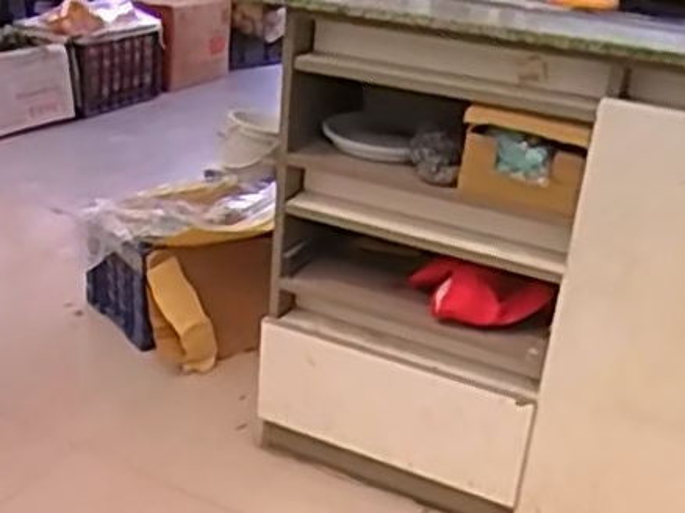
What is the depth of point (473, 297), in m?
1.44
